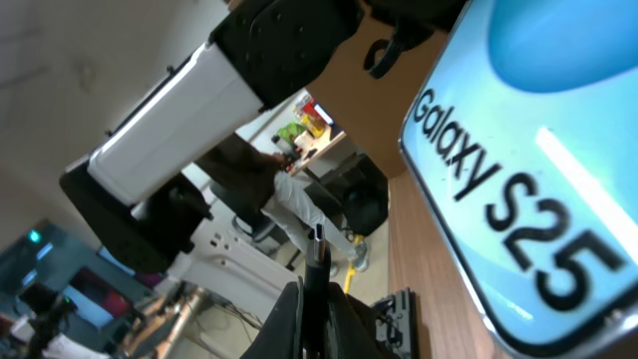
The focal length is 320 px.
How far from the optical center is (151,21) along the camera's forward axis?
2678 mm

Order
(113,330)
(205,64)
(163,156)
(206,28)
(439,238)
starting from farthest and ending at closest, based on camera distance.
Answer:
(206,28)
(113,330)
(439,238)
(163,156)
(205,64)

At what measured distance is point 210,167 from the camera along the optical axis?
1898 millimetres

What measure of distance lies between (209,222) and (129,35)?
3.094 metres

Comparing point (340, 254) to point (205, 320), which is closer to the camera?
point (340, 254)

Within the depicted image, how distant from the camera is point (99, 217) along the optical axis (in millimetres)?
277

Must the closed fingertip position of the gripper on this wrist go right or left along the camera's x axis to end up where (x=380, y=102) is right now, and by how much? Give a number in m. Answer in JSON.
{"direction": "right", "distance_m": 0.152}

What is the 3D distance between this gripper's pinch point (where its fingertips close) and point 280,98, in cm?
13.8

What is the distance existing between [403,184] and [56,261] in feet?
13.265

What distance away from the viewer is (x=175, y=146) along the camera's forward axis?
0.787 feet

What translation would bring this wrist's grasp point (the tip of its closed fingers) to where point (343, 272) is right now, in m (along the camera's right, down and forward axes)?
(0.194, 0.632, 2.193)

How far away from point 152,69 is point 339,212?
2091 mm

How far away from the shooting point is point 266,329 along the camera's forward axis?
0.214 feet

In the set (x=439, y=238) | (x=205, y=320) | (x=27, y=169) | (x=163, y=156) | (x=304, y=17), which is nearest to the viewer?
(x=304, y=17)

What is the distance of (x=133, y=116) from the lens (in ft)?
0.801

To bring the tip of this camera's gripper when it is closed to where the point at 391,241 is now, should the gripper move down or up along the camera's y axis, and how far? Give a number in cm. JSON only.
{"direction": "down", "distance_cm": 10.3}

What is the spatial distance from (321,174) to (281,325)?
256.2 centimetres

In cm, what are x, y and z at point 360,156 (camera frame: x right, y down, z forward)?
(33.5, -16.9, 244.8)

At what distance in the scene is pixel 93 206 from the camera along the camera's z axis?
271mm

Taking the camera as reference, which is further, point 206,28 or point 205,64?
point 206,28

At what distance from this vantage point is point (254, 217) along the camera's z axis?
8.506ft

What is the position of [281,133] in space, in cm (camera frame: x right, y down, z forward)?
(-26.5, -34.9, 249.9)

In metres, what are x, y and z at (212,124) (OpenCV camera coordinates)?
(-0.071, -0.038, 0.223)

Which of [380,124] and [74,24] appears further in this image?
[74,24]

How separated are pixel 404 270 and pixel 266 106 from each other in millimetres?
503

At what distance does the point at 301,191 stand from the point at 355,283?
68.8 centimetres

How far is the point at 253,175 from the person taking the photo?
6.465 feet
